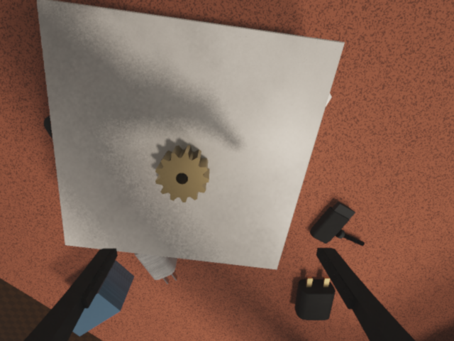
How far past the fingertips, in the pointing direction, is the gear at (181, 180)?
3.2 inches
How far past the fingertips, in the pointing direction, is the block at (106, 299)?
4.4 inches
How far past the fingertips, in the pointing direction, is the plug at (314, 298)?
5.5 inches
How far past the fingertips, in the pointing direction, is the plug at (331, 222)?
5.9 inches
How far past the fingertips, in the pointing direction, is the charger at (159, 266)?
5.1 inches
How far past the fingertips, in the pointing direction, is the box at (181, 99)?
3.8 inches
